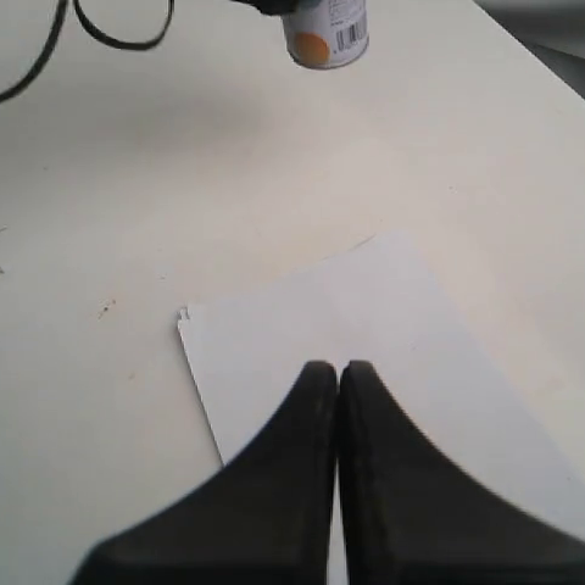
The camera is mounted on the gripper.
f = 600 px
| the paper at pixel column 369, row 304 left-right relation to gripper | right |
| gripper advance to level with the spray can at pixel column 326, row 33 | 39.9 cm |
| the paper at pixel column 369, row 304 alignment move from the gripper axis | right by 3.8 cm; down by 13.8 cm |
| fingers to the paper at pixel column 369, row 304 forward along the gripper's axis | 37.9 cm |
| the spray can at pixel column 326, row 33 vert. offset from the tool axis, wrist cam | up by 8.1 cm |
